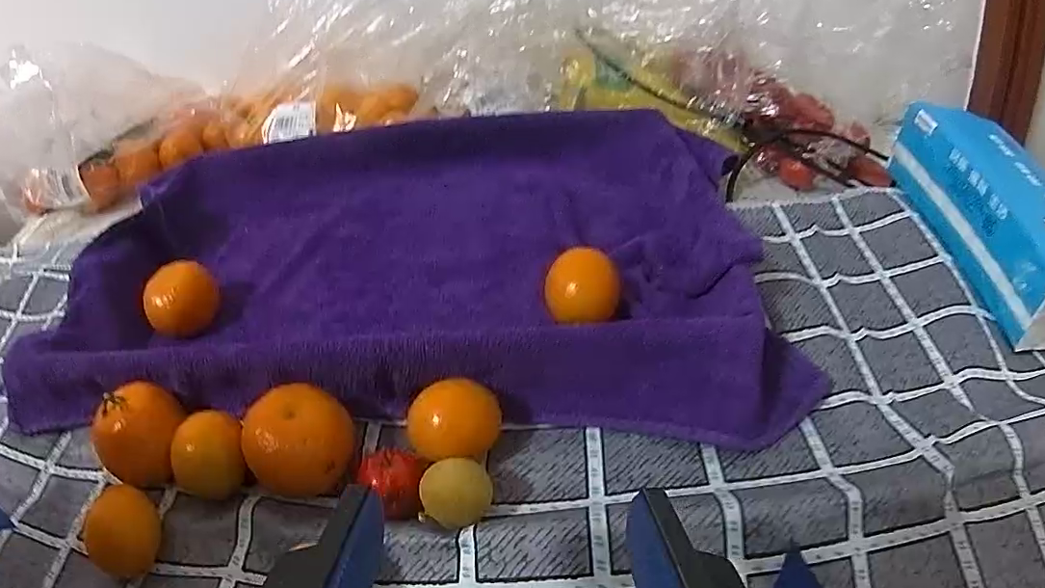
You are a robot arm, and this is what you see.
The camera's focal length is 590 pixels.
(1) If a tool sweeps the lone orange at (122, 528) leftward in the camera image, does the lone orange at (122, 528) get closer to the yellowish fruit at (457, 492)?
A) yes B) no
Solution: B) no
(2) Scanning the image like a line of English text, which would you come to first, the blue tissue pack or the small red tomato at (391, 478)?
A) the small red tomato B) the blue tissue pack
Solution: A) the small red tomato
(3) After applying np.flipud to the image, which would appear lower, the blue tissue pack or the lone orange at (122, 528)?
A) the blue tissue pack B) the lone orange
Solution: A) the blue tissue pack
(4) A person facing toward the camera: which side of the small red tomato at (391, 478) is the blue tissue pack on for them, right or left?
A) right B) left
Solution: B) left
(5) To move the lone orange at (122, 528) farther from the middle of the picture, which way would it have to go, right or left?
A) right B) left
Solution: B) left
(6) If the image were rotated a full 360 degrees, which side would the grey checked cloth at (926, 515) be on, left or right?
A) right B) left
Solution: A) right
